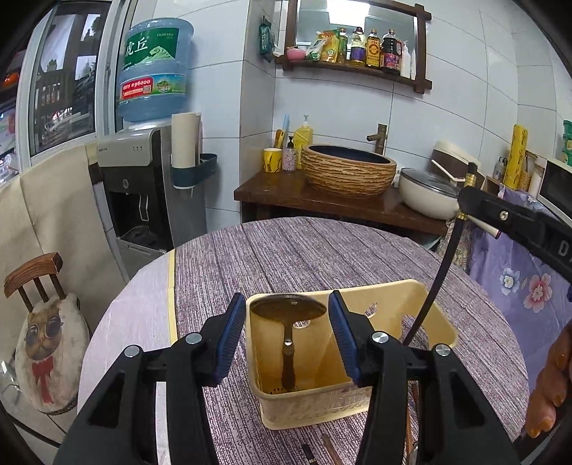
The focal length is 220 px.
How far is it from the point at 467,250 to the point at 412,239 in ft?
0.787

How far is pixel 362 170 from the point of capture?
648 millimetres

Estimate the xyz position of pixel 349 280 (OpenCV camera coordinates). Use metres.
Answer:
(0.113, 0.073, 0.383)

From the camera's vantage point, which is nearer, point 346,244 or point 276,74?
point 346,244

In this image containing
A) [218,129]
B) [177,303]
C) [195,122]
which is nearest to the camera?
[177,303]

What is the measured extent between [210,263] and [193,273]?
0.040 metres

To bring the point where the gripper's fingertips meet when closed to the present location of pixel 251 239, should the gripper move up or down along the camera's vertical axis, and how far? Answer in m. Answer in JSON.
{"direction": "up", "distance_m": 0.035}

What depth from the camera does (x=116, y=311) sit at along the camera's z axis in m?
0.260

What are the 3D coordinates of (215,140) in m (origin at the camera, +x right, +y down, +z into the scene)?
(-0.264, -0.369, 0.722)

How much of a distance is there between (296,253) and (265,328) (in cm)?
30.2

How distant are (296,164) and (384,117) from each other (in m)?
0.507

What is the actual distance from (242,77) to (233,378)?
81.3cm

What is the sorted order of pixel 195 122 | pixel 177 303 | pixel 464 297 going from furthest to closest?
pixel 195 122 > pixel 464 297 > pixel 177 303

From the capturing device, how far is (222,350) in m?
0.075

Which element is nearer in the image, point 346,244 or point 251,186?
point 346,244

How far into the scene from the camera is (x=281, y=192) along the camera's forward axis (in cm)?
75.1

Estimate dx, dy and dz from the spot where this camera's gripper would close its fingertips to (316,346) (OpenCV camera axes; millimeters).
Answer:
(26, 58, 44)

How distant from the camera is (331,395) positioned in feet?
0.320

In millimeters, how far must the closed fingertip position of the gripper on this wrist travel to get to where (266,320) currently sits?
28

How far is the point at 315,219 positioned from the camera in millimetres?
576

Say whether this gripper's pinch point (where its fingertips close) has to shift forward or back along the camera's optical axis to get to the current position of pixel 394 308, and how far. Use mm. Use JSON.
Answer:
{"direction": "forward", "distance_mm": 39}

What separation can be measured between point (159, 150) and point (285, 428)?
68.5 centimetres

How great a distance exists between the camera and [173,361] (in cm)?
6.1

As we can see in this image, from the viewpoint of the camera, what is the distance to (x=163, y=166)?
554 mm

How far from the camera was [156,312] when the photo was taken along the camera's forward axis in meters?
0.277

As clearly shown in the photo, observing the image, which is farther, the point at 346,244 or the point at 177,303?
the point at 346,244

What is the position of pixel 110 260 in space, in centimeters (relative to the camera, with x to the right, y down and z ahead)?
(-74.5, 8.8, 70.3)
